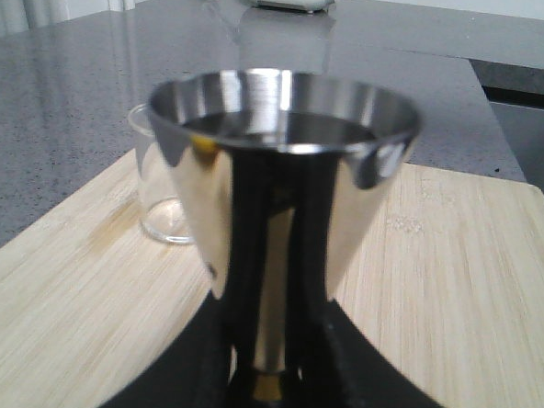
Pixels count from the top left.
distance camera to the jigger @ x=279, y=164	0.057m
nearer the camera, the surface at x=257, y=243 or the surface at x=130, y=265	the surface at x=257, y=243
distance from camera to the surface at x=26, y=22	0.647m
